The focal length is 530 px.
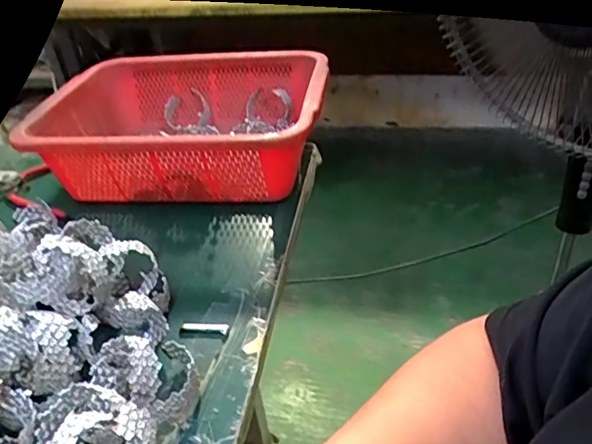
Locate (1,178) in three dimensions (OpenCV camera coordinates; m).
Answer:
(-0.384, -0.056, 0.687)

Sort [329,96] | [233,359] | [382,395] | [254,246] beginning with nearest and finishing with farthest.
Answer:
1. [382,395]
2. [233,359]
3. [254,246]
4. [329,96]

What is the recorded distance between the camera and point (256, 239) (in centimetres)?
54.1

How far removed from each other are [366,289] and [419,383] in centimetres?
117.1

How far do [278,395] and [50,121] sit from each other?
83.8cm

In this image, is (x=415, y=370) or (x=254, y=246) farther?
(x=254, y=246)

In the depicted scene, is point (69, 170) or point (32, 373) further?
point (69, 170)

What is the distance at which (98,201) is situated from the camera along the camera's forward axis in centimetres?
61.7

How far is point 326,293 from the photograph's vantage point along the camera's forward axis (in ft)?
4.72

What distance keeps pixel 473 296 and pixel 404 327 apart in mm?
320

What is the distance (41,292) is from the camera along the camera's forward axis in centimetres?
40.4

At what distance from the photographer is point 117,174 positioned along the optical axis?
0.57 metres

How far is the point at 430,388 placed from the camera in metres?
0.29

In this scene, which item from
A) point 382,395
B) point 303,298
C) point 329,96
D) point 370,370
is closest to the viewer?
point 382,395

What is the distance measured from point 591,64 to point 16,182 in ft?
2.20

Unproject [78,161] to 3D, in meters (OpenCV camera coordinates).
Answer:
(-0.233, -0.064, 0.565)

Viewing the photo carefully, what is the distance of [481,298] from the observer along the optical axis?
1.53 m

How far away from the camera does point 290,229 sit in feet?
1.84

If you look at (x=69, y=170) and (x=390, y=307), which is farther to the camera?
(x=390, y=307)

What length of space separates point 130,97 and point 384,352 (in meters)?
0.87

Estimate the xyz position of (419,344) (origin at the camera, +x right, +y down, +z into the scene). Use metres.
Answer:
(0.301, 0.299, 1.284)

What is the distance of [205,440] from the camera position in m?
0.37

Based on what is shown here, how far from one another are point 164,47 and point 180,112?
156.7cm
